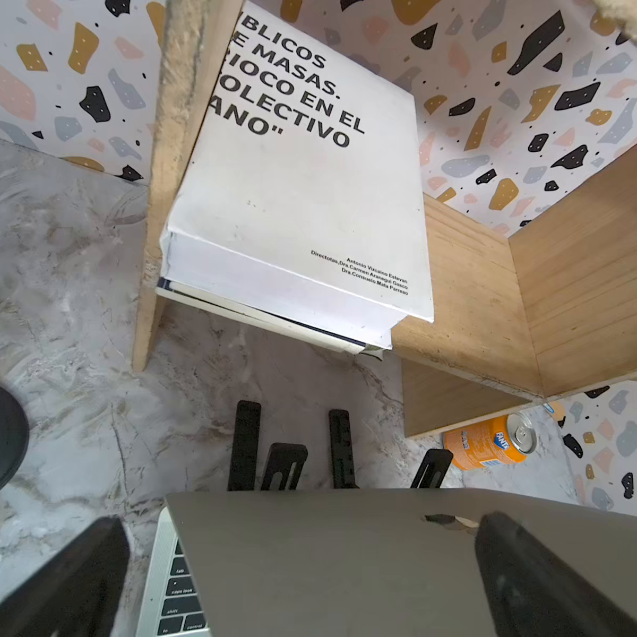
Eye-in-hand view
The fingertips would draw even with the black folding stand at column 285, row 452 after a forward move of 137 millimeters.
For the fingers to line up with the black folding stand at column 285, row 452, the hand should shift 14 millimeters left.
